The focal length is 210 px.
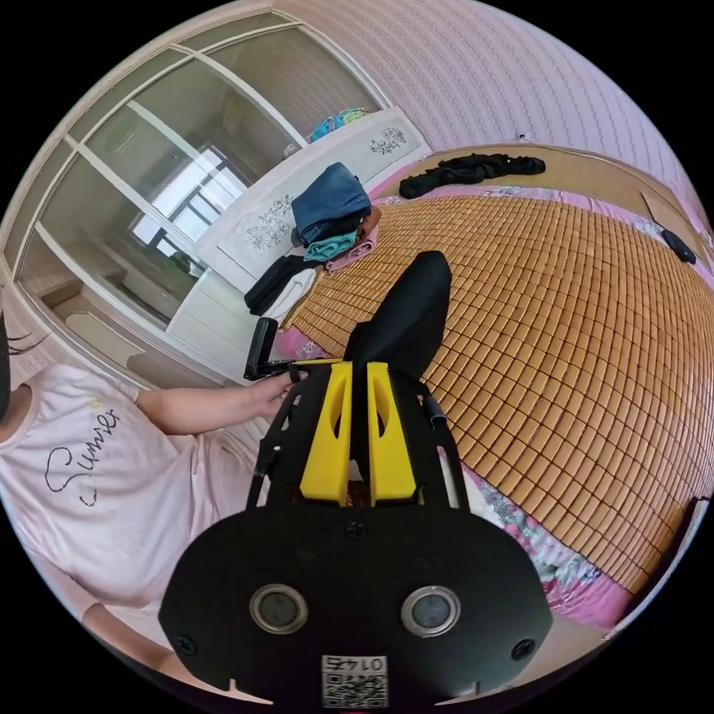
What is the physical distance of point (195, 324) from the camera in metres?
1.146

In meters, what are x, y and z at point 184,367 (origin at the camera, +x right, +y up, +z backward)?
(-1.349, -0.069, -1.339)

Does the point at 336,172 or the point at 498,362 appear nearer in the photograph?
the point at 498,362

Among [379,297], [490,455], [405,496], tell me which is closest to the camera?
[405,496]

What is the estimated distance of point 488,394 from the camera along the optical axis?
326 mm

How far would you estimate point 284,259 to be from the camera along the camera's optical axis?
2.803 ft

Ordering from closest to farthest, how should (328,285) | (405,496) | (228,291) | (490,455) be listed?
(405,496) → (490,455) → (328,285) → (228,291)

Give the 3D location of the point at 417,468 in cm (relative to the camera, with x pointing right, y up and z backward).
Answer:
(2.0, -3.7, -6.3)

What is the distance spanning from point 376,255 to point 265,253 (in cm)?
71.0

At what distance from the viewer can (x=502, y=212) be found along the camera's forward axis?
0.512m

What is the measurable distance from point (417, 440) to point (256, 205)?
1.372m

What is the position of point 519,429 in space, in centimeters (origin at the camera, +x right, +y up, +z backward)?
(26.0, -11.3, -26.9)

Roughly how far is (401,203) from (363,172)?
540 millimetres

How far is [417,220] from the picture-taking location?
742 millimetres

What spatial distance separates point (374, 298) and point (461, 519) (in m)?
0.623

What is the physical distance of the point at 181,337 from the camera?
1115 millimetres

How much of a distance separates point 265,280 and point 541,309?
3.135 ft

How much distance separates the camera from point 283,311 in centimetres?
81.0

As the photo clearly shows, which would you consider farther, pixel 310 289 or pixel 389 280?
pixel 310 289

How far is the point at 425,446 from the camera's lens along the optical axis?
7.1 cm

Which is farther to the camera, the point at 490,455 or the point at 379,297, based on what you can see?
the point at 379,297

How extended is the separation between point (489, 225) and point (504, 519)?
0.746 meters

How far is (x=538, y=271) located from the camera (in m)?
0.364
